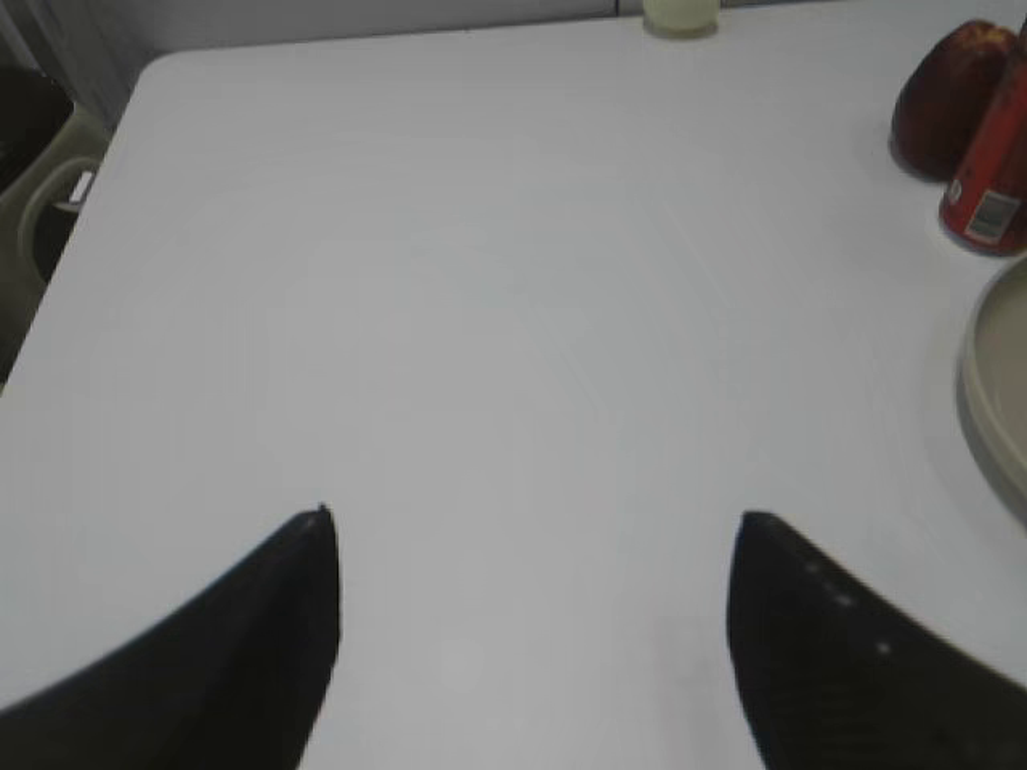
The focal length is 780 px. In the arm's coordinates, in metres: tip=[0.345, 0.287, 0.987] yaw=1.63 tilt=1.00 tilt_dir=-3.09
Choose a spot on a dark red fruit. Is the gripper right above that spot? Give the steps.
Dark red fruit: pixel (950, 97)
Going straight down, the gripper lands: below the image
Offset right in the image: about 0.241 m
Offset up in the image: about 0.342 m
Image right, in the arm's axes = (cos(yaw), sin(yaw)) = (cos(1.63), sin(1.63)) = (-0.059, 0.998)
Image up, in the arm's axes = (-sin(yaw), cos(yaw)) = (-0.998, -0.059)
Move = offset right * image right + offset up * image up = 0.241 * (-0.059, 0.998) + 0.342 * (-0.998, -0.059) = (-0.356, 0.220) m
Target = tip + move = (0.345, 0.287) + (-0.356, 0.220) = (-0.011, 0.507) m
Length of the move = sqrt((-0.356)^2 + 0.220^2) = 0.418 m
Lined up (within 0.02 m)? 0.418 >= 0.02, so no
